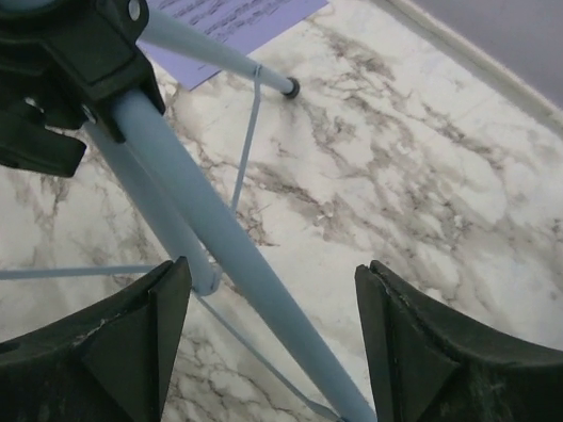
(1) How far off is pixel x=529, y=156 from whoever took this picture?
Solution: 15.1 in
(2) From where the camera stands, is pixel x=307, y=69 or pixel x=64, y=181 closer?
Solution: Pixel x=64, y=181
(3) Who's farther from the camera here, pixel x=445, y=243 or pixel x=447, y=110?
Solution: Pixel x=447, y=110
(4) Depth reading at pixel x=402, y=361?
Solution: 3.8 in
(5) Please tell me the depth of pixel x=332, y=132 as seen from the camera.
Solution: 15.9 in
